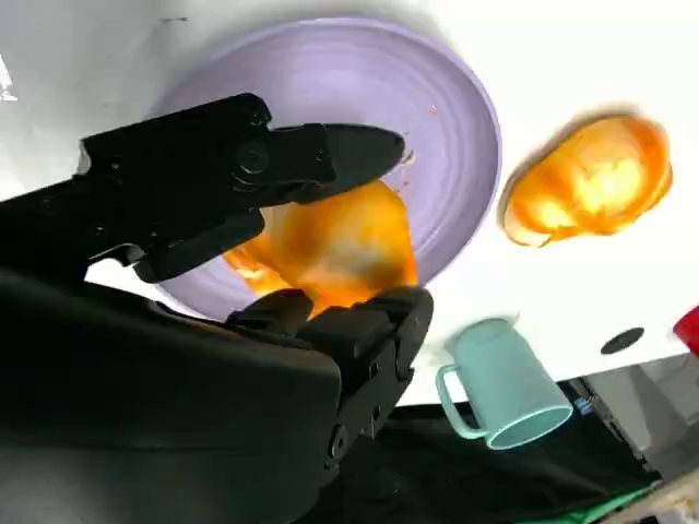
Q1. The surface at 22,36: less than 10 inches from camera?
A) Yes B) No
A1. A)

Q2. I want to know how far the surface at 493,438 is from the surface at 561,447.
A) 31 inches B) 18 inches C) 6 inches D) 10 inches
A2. B)

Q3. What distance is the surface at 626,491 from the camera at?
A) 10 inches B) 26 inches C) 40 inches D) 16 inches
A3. B)

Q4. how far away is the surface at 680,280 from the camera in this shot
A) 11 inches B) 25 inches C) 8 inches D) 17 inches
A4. D)

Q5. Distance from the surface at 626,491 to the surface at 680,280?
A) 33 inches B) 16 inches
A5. B)

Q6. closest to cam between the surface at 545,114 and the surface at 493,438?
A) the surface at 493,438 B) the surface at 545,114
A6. B)

